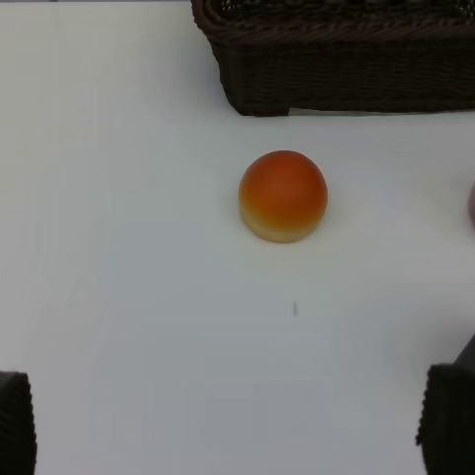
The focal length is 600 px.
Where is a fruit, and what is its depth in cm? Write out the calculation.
Pixel: (283, 196)
Endpoints: (283, 150), (283, 242)
Size in the image = 242 - 150 = 92 px
True size ≈ 6.8 cm
Depth = focal length * true size / size in the image = 600 * 6.8 / 92 = 44.3 cm
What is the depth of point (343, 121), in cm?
52.7
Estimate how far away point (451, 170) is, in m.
0.495
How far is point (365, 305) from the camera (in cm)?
42.3
